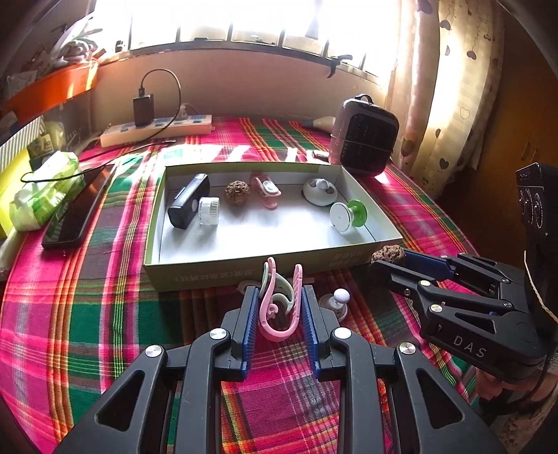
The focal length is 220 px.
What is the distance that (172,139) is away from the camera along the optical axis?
0.35m

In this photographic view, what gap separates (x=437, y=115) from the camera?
0.57m

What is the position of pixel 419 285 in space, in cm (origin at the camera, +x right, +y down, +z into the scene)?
(8.6, 2.9, 10.8)

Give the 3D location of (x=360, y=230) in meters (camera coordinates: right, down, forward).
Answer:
(0.100, -0.009, 0.251)

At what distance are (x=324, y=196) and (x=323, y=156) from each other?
0.16 m

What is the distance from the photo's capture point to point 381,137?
0.30m

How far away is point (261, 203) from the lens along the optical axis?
0.25 m

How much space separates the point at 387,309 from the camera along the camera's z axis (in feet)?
0.59

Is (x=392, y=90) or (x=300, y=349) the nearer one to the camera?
(x=300, y=349)

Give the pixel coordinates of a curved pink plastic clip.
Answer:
(279,307)

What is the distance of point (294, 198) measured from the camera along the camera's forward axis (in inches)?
10.59

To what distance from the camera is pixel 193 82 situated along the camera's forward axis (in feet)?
1.38

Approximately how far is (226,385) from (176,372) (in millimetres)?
73

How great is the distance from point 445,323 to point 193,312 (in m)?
0.17

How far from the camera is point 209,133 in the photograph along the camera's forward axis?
0.39 m

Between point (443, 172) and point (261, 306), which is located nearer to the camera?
point (261, 306)

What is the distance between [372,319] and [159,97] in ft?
2.11

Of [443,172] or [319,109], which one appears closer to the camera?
[319,109]
